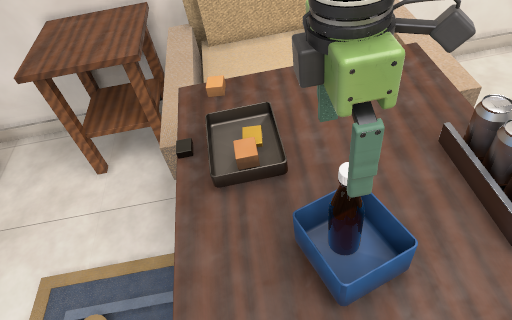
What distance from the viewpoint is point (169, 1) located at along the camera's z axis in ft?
5.593

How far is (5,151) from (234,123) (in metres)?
1.897

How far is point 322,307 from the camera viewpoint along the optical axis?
1.637 ft

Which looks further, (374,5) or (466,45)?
(466,45)

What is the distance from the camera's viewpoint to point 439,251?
1.740 feet

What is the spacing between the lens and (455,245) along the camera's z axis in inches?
21.00

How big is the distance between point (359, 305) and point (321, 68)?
346 millimetres

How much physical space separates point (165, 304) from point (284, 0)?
1.210m

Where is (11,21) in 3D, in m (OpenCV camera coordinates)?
(-1.126, -0.638, 1.676)

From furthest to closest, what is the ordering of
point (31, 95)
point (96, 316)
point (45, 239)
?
point (31, 95) → point (45, 239) → point (96, 316)

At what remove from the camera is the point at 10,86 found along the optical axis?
1.909 metres

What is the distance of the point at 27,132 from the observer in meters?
2.109

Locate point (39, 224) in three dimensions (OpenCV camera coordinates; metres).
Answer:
(-0.999, 0.298, 1.679)

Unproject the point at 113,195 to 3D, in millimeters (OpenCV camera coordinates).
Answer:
(-681, 170, 1740)

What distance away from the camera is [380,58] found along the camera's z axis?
9.94 inches

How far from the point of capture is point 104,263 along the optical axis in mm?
1494

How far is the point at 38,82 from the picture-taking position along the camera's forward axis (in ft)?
4.720

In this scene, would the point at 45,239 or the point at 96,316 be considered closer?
the point at 96,316

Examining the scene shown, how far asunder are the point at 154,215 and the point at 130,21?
0.852 metres

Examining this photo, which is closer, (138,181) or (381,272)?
(381,272)

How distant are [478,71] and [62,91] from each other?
227.2cm

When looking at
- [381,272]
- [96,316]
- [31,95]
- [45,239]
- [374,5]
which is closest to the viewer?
[374,5]

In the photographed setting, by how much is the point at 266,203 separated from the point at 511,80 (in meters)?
1.911
